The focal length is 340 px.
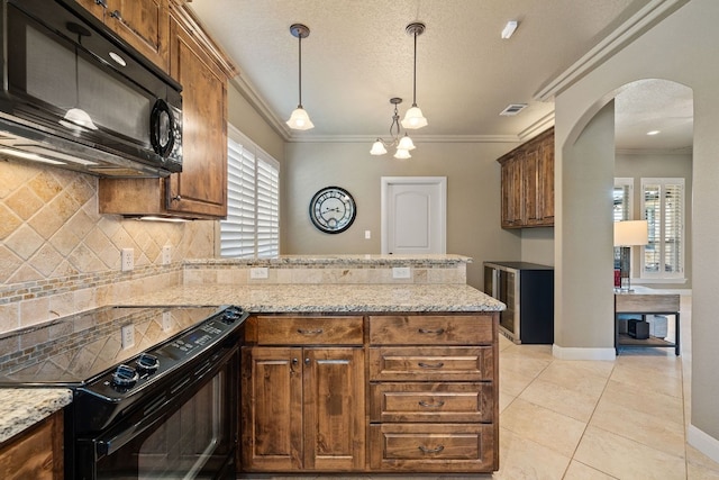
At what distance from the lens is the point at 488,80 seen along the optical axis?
10.6 feet

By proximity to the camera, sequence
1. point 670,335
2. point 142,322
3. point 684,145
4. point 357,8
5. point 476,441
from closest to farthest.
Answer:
point 142,322, point 476,441, point 357,8, point 670,335, point 684,145

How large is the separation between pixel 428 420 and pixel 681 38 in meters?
2.66

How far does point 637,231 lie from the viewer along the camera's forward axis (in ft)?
11.7

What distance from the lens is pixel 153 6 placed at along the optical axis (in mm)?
1466

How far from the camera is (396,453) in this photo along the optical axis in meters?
1.66

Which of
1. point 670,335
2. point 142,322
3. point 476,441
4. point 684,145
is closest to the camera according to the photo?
point 142,322

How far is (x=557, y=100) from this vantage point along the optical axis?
3396 millimetres

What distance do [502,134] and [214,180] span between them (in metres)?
4.28

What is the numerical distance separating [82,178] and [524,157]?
432 centimetres

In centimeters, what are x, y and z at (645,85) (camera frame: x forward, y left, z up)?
(322, -269, 145)

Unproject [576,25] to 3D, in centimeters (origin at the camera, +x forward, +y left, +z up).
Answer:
(239, -152, 150)

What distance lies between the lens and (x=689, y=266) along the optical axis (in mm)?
6094

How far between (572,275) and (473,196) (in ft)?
6.67

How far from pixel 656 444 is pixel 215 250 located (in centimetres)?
320

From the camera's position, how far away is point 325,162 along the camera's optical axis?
498 centimetres

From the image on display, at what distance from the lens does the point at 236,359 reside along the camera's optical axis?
159 cm

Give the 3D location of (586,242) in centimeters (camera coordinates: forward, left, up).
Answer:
(326, -217, -2)

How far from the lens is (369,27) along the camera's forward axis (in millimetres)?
2389

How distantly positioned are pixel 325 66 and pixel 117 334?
8.47 ft

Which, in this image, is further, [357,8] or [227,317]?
[357,8]

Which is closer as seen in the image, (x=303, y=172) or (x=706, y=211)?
(x=706, y=211)

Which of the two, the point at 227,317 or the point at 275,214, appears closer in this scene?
the point at 227,317
